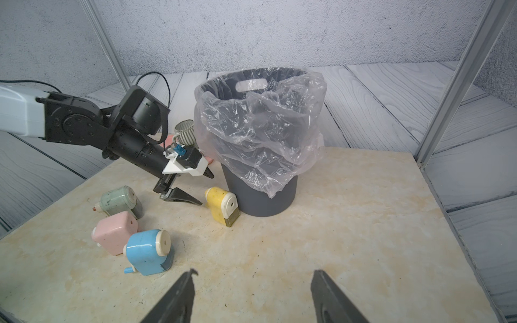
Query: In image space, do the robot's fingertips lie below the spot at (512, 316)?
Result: no
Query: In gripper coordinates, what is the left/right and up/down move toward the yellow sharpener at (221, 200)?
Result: 0.078 meters to the left / 0.146 meters down
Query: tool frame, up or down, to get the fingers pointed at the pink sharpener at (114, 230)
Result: down
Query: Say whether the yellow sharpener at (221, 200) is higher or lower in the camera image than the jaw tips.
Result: higher
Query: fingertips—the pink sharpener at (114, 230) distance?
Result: 0.419 meters
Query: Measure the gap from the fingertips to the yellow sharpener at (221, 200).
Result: 0.319 meters
